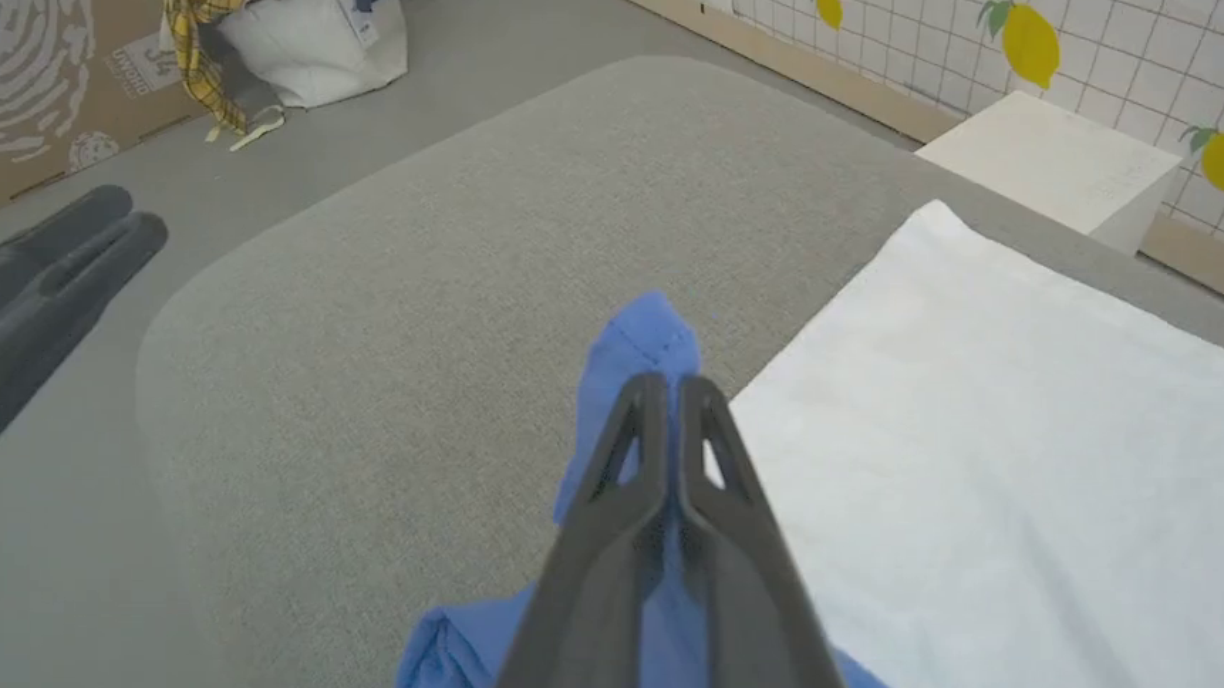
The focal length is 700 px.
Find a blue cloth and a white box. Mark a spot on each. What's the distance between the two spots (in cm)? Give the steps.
Blue cloth: pixel (464, 633), depth: about 27.2 cm
White box: pixel (1064, 164), depth: about 80.5 cm
Difference across the image: about 64.2 cm
Depth difference = 80.5 - 27.2 = 53.3 cm
Distance = sqrt(difference across the image^2 + depth difference^2) = sqrt(64.2^2 + 53.3^2) = 83.4 cm
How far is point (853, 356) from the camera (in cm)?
35.2
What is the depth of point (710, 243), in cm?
43.2
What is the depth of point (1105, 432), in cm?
30.6
